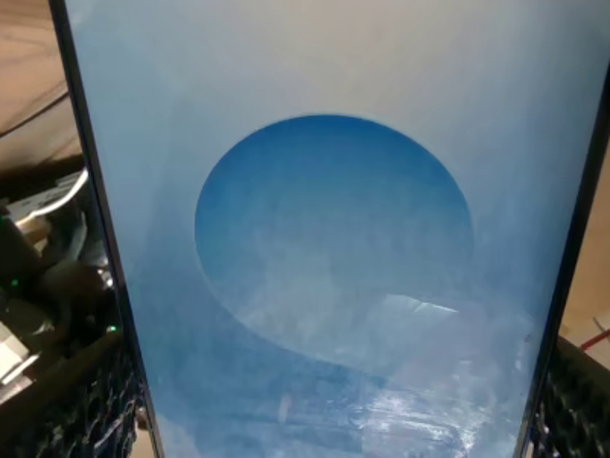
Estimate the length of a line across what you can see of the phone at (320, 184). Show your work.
Actual span ≈ 7.5 cm
Edges: (95, 184), (594, 184)
Apparent span = 594 - 95 = 499 px
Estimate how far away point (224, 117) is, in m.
0.070
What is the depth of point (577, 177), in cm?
7.2
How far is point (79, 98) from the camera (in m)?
0.070
